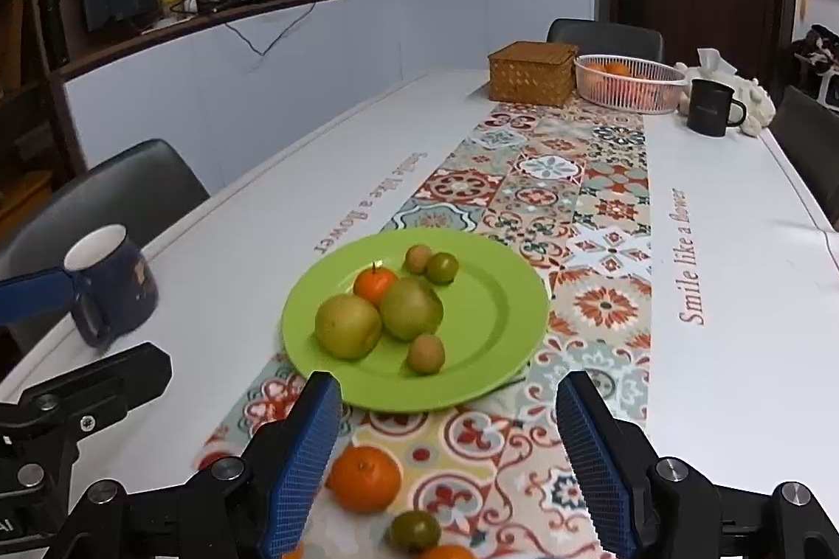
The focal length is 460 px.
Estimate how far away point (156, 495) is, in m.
0.068
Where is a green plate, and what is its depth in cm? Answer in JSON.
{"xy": [497, 301], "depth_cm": 38.8}
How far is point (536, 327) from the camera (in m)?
0.344
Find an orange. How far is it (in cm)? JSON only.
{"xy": [366, 477], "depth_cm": 23.3}
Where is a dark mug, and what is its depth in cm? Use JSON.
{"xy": [710, 101], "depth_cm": 72.3}
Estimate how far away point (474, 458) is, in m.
0.276
